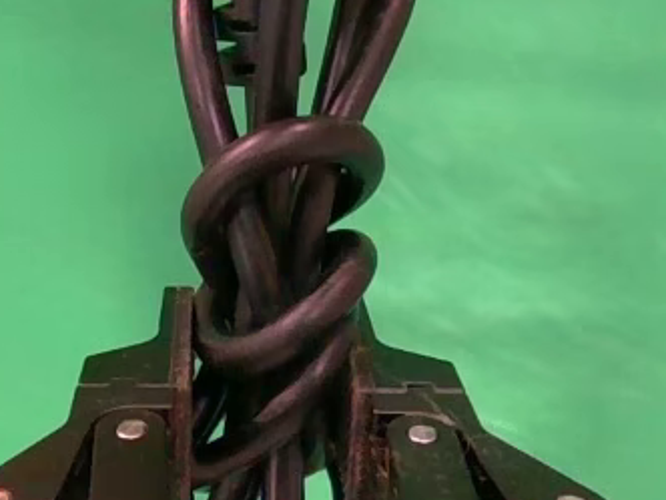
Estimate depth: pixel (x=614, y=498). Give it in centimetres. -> The range from the camera to pixel (x=614, y=498) is 30.7 cm.
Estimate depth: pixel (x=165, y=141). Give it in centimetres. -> The range from the camera to pixel (x=165, y=141) is 28.2 cm.
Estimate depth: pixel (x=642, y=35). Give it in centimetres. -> The range from the camera to pixel (x=642, y=35) is 29.1 cm.
